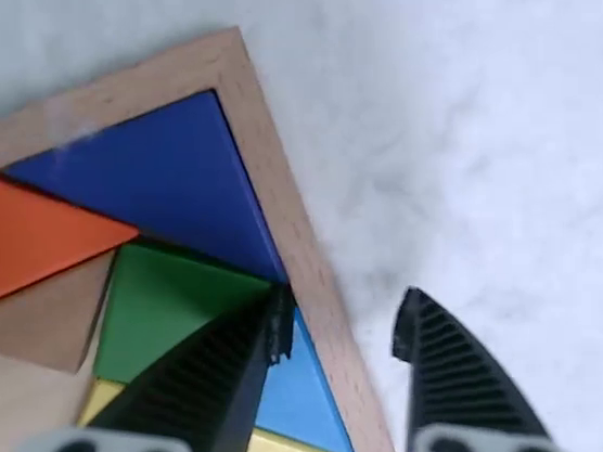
Out of point (490,123) and point (110,435), which one is the farther away?
[a] point (490,123)
[b] point (110,435)
[a]

Tell me which of point (597,307) and point (284,5) is more distant from the lens.
[a] point (284,5)
[b] point (597,307)
[b]

How far does the camera sit from point (564,323)?
[a] 270 millimetres
[b] 70 millimetres
[c] 138 millimetres
[c]

Range to point (477,220)?
[a] 593 millimetres
[b] 275 millimetres
[c] 127 millimetres
[d] 1277 millimetres
[c]

How far does point (325,374) lie from the point of view of this shot?
[a] 199 millimetres
[b] 134 millimetres
[c] 62 millimetres
[d] 91 millimetres
[b]

